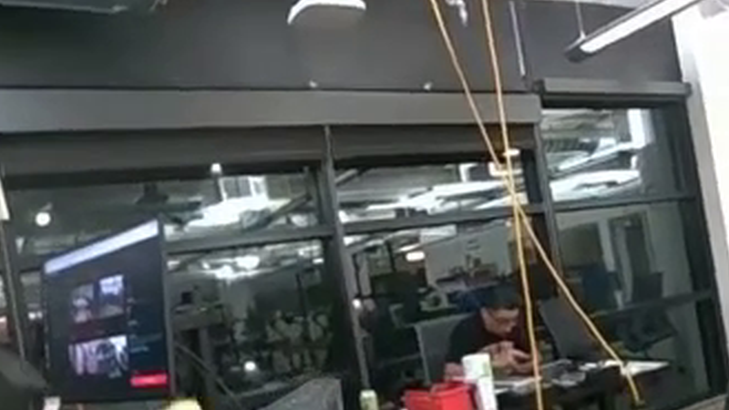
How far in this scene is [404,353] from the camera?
14.421ft

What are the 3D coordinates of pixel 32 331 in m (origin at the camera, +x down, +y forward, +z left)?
(0.594, 3.520, 1.508)

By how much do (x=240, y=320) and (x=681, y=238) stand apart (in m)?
3.468

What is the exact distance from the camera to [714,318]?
5.361m

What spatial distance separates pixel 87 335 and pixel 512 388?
182.9cm

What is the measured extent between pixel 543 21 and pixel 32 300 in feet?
11.783

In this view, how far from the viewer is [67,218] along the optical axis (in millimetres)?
3751

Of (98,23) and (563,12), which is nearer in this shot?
(98,23)

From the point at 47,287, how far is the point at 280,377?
262.4 centimetres

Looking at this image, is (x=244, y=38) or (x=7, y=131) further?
(x=244, y=38)

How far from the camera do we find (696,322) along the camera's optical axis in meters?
5.323

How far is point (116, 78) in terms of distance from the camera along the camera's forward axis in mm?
3734

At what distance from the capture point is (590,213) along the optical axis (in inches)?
201.47

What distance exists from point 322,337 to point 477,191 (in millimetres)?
1433

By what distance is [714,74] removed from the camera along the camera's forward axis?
17.307 ft

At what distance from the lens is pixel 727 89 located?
207.30 inches

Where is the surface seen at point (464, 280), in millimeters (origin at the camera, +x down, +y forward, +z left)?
(493, 4638, -661)

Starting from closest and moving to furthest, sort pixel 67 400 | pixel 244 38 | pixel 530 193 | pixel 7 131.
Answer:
pixel 67 400
pixel 7 131
pixel 244 38
pixel 530 193

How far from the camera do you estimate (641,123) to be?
546.0 centimetres

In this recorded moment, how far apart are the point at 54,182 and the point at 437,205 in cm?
217.2

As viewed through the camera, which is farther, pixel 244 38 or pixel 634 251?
pixel 634 251

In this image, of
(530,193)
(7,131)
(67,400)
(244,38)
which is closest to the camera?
(67,400)

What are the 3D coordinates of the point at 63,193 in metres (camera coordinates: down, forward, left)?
(-0.038, 3.762, 1.435)
